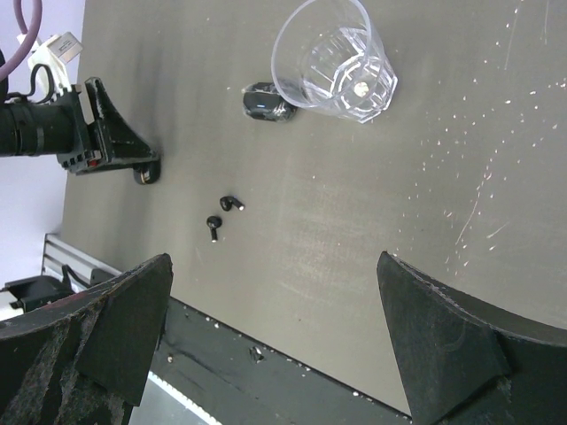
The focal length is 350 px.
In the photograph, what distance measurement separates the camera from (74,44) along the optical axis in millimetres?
409

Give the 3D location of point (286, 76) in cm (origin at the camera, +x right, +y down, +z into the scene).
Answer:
(0.3, -11.5, 28.6)

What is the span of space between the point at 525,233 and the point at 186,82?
1.406 ft

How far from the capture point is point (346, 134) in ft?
1.106

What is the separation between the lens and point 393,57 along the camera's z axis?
1.024ft

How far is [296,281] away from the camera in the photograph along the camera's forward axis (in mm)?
367

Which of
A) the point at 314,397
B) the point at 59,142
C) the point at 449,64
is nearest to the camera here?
the point at 449,64

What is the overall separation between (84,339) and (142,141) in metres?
0.426

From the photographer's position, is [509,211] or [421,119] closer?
[509,211]

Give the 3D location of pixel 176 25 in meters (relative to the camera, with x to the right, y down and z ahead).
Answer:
(-0.151, -0.270, 0.488)

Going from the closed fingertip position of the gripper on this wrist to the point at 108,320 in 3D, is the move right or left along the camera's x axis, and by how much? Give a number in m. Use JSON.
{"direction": "left", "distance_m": 0.043}

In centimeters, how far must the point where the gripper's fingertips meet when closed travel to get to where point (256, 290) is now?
25.8

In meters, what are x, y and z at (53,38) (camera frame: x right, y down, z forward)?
(-0.265, -0.204, 0.396)

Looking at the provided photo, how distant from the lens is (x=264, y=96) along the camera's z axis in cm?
36.3

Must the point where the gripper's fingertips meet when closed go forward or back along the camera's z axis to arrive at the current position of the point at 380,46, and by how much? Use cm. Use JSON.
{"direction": "forward", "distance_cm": 10.6}

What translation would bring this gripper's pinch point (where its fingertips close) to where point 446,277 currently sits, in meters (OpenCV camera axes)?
(0.138, 0.031, 0.136)

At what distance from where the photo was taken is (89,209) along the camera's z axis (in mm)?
616

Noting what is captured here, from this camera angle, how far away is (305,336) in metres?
0.359

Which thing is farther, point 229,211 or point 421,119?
point 229,211

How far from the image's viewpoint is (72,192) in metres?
0.656

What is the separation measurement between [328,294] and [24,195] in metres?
0.642

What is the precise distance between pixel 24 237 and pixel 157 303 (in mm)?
721

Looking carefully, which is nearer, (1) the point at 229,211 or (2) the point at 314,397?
(2) the point at 314,397

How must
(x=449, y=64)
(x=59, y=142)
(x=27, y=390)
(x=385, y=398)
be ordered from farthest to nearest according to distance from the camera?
1. (x=59, y=142)
2. (x=385, y=398)
3. (x=449, y=64)
4. (x=27, y=390)

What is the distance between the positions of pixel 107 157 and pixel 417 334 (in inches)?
15.97

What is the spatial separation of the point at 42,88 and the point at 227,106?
0.720ft

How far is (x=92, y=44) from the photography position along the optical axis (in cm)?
62.3
